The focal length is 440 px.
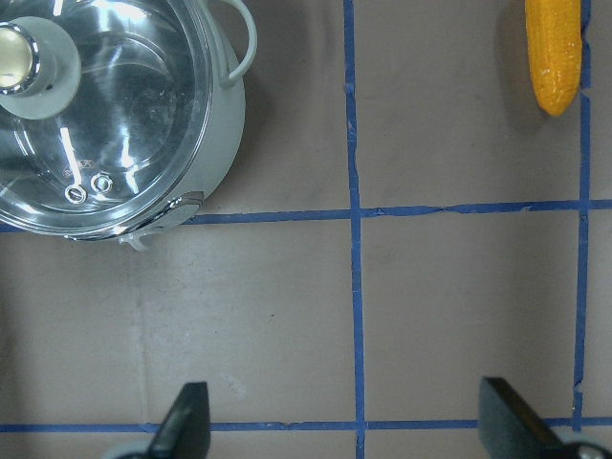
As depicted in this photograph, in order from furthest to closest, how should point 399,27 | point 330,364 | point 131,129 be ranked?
point 330,364 > point 399,27 > point 131,129

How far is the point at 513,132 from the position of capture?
17.74 inches

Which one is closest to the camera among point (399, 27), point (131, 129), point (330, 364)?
point (131, 129)

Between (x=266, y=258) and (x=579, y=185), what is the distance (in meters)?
0.335

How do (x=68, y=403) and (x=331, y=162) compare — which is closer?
(x=331, y=162)

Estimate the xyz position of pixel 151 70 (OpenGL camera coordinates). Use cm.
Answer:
(-13.0, 12.7, -35.9)

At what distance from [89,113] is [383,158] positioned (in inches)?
10.85

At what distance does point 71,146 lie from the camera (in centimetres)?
35.6

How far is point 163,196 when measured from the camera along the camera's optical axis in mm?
345

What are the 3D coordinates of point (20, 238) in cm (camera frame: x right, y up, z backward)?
(-32.5, -1.3, -49.0)

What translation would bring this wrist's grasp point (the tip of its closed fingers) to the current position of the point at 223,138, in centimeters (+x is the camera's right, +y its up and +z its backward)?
(-8.3, 13.2, -19.9)

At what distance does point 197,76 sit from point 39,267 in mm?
314

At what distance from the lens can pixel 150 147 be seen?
0.360 metres

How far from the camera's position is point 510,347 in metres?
0.474

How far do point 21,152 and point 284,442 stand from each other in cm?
39.4

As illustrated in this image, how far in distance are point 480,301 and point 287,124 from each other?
0.910 ft

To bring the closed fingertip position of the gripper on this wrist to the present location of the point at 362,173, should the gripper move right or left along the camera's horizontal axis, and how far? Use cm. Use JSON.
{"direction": "right", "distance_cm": 4.3}

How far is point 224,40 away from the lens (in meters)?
0.346

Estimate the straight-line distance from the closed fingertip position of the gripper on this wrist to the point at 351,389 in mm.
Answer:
351

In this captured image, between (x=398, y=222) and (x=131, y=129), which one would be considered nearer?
(x=131, y=129)

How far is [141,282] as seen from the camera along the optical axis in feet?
1.601

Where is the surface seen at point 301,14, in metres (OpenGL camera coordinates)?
(-0.010, 0.216, -0.449)

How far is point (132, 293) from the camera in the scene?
49.0cm

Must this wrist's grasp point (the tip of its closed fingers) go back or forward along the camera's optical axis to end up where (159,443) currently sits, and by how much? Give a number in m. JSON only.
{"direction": "back", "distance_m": 0.049}

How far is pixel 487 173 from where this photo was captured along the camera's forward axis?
1.497 feet

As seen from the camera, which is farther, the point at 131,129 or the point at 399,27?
the point at 399,27

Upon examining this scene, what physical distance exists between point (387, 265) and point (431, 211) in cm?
7.3
